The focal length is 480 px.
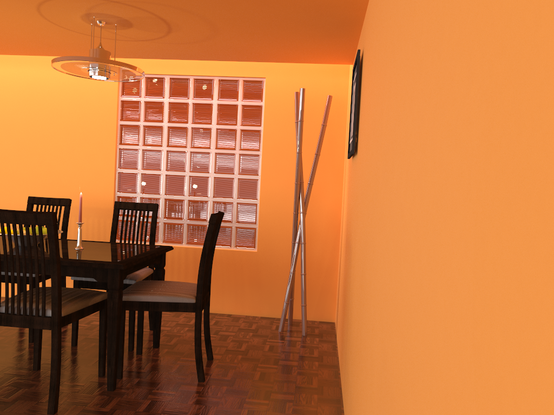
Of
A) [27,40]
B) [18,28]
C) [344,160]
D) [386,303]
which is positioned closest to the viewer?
[386,303]

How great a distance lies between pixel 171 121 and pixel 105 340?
5.75ft

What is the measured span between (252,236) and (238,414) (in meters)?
1.63

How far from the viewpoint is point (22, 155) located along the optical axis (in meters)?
3.59

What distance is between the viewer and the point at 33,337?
8.82ft

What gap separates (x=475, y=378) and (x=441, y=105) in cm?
34

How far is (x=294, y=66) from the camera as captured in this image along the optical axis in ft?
11.1

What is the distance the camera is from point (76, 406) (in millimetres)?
1972

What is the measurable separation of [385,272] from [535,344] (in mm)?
725

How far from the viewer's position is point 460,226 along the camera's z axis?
51 cm

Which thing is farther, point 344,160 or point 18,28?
point 344,160

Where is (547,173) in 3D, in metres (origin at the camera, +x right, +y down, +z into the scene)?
(0.18, -0.02, 0.32)

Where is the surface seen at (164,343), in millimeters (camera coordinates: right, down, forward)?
(-653, 792, 2792)

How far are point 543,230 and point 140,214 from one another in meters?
2.90

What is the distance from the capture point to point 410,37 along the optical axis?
2.92 ft

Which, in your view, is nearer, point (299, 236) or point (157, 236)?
point (299, 236)

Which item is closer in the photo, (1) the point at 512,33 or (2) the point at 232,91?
(1) the point at 512,33

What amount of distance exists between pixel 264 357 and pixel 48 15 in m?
2.06

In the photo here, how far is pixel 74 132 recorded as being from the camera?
355cm

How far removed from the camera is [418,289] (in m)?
0.69

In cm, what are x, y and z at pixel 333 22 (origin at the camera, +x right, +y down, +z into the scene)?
(26, -85, 222)

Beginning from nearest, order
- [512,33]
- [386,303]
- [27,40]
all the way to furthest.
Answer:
[512,33] → [386,303] → [27,40]

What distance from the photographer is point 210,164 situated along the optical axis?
348 centimetres
